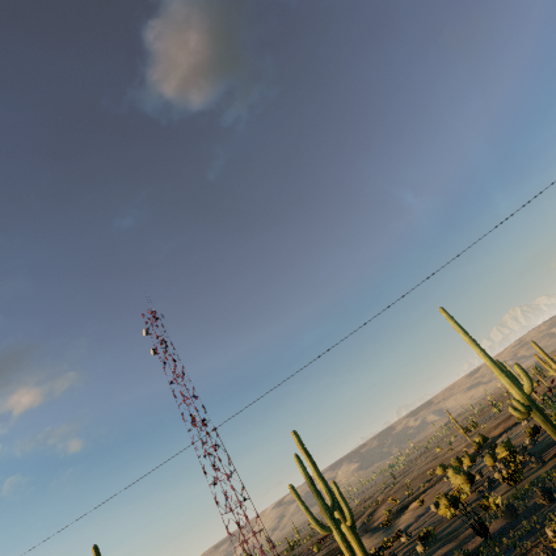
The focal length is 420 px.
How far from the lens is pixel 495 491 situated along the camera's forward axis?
36024 mm

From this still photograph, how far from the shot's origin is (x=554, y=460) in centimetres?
3222

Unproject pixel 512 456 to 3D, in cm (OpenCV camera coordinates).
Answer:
(2029, 1508, 4070)

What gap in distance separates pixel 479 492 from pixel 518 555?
64.0 feet

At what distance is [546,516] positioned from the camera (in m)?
21.8

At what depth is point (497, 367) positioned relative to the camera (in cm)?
2663

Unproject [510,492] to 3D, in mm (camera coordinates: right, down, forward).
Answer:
(15319, 13797, 31249)

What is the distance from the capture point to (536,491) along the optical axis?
23651 millimetres

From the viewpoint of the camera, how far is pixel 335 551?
8179cm

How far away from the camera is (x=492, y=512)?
28.3m

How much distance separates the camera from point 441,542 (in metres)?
30.6

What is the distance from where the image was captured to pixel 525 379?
84.7 ft

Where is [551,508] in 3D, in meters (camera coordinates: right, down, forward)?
(12.81, 10.53, 22.42)
